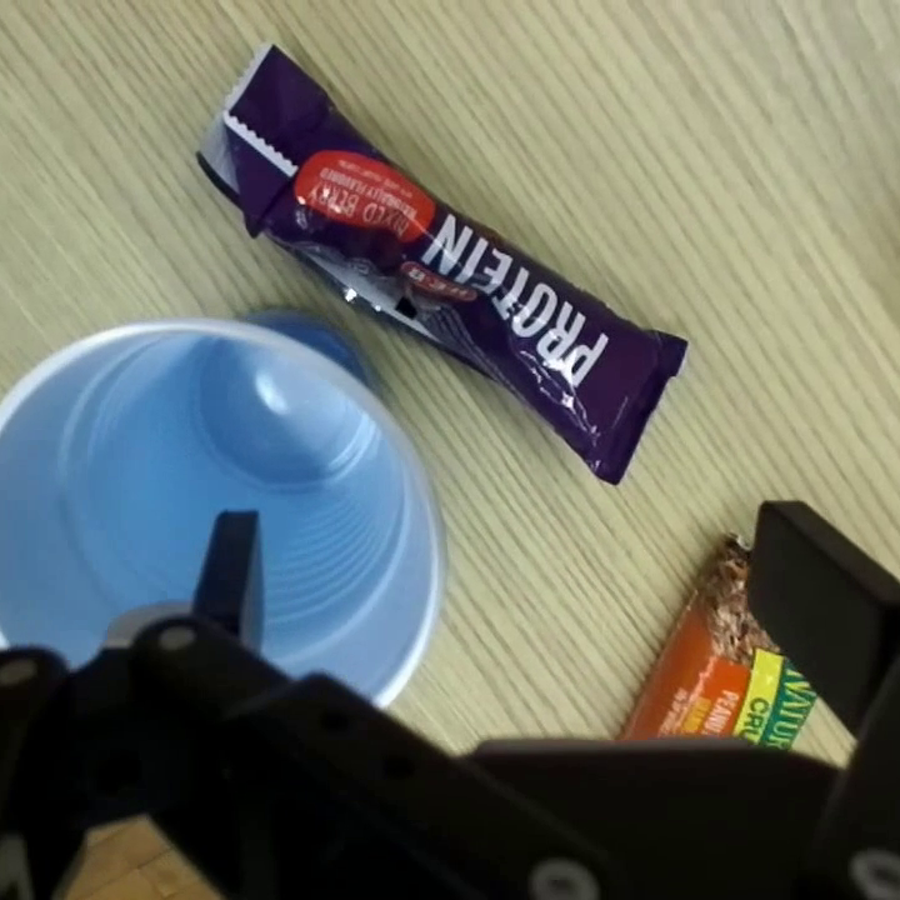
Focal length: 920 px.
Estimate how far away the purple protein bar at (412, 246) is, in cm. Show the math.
Real size: about 14.1 cm
Endpoints: (221, 110), (652, 417)
Size in the image = sqrt((652 - 221)^2 + (417 - 110)^2) = 529 px
Depth = focal length * real size / size in the image = 920 * 14.1 / 529 = 24.5 cm
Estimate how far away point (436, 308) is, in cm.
25.2
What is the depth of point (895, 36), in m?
0.244
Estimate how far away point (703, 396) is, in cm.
27.4
